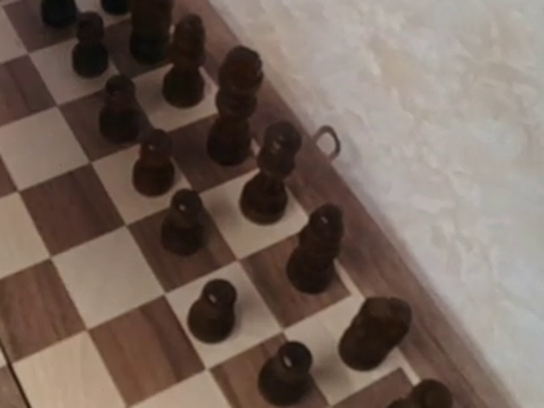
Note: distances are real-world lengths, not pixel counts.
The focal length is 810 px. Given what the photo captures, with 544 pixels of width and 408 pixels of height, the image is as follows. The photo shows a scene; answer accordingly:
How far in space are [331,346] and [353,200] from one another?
2.44 inches

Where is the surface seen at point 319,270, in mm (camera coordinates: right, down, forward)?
(16, 23, 279)

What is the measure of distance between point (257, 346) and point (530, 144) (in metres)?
0.177

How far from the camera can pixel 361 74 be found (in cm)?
38.1

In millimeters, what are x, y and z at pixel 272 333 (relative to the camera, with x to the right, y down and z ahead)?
(0, 45, 279)

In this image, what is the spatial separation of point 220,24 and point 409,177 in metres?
0.105

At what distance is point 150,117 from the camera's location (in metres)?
0.318

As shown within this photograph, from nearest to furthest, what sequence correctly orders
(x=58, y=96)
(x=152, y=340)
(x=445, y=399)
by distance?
1. (x=445, y=399)
2. (x=152, y=340)
3. (x=58, y=96)

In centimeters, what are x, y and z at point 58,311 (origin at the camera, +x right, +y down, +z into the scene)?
(-7.2, 3.7, 26.9)

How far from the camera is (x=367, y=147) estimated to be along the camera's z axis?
35.9cm

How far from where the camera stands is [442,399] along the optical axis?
243mm

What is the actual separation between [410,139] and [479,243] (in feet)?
0.186

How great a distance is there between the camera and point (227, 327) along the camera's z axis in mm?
267

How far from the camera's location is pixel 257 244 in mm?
297

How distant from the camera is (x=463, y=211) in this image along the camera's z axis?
1.146 ft

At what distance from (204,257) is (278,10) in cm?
15.7

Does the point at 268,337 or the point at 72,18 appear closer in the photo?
the point at 268,337

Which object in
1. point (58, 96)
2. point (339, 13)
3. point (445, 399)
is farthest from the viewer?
point (339, 13)

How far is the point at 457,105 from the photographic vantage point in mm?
380

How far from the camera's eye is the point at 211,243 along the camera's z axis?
0.962 ft

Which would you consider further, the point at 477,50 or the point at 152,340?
the point at 477,50

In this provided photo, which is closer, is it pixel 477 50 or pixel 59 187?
pixel 59 187

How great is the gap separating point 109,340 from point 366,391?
8.8 cm
